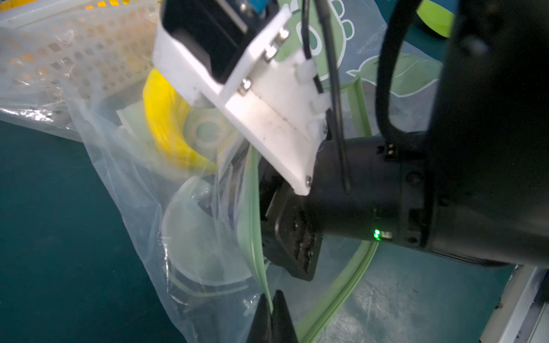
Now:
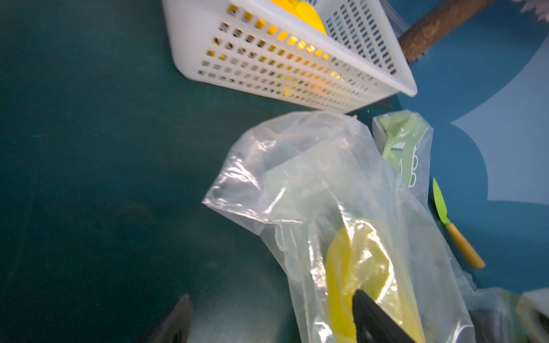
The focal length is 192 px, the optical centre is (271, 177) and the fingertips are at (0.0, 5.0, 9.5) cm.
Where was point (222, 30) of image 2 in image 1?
out of view
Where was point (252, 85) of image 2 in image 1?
[108, 86]
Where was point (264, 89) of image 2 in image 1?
[121, 80]
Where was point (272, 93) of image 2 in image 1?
[128, 78]
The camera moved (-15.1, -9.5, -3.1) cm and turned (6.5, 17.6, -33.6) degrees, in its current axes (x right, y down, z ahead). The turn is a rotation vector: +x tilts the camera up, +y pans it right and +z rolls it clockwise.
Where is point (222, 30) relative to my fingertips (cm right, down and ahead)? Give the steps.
Match in image 1: out of view, so can't triangulate
Depth by eye ≈ 13.4 cm
Right of the camera ≈ -3.5 cm
Down from the camera ≈ -9.6 cm
Offset = (right, down, depth) − fingertips = (-3.5, -9.6, 13.4) − (0.0, 5.0, 9.5) = (-3.5, -14.6, 3.9) cm
Would closing now pinch that exact spot? no
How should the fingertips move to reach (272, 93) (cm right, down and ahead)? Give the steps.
Match in image 1: (128, 78)
Lens distortion: small
Corrected for the turn = (128, 78) rotated by (-6.5, -17.6, 33.6) degrees = (130, -8)
Disparity in x = 130 − 272 = -142 px
Pixels from centre = 130 − 271 = -141 px
Depth = (focal length × move right − pixels from centre × move ahead) / disparity = (192 × (-15.1) − (-141) × (-3.1)) / (-142) = (-2899.2 − 437.1) / (-142) = -3336.3 / (-142) = 23.5 cm
Right of the camera ≈ 0.0 cm
Down from the camera ≈ -9.7 cm
Offset = (right, down, depth) − fingertips = (0.0, -9.7, 23.5) − (0.0, 5.0, 9.5) = (0.0, -14.7, 14.0) cm
Would closing now pinch that exact spot? no
